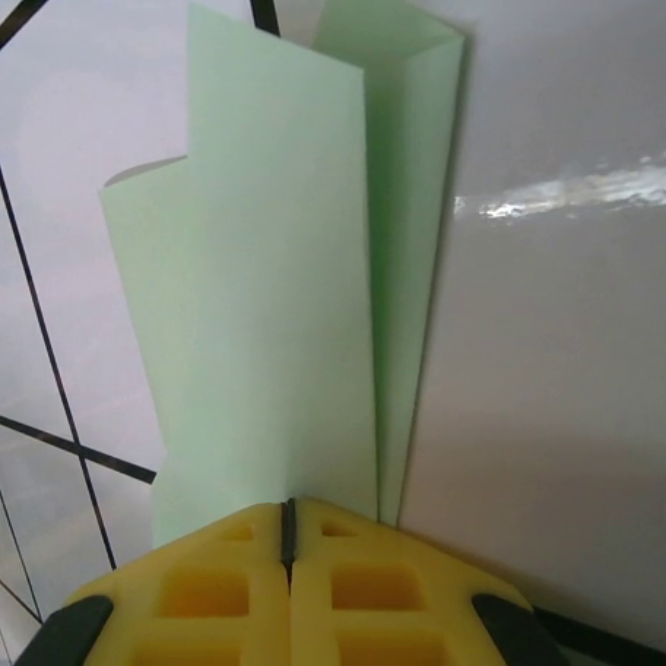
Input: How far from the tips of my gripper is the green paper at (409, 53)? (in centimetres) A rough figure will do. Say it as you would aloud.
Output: seven centimetres
